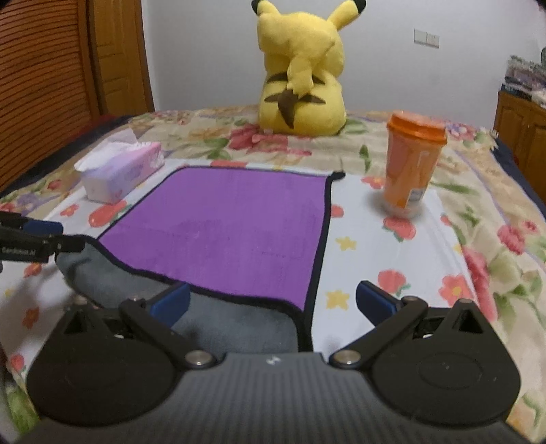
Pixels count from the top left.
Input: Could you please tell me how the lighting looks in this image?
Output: Bright and fairly even
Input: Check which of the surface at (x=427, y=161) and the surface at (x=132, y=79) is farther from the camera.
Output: surface at (x=132, y=79)
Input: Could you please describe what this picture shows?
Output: A purple cloth with a dark border and a grey section lies on a table with a floral covering, surrounded by a Pikachu figure, an orange cup and a pale pink box, with black gripper parts in the foreground.
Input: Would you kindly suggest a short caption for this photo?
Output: Gripper facing a cloth on a table
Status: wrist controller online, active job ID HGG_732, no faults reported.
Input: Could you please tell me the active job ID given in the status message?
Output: The active job ID is HGG_732.
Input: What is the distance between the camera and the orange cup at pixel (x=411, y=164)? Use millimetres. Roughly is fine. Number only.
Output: 268
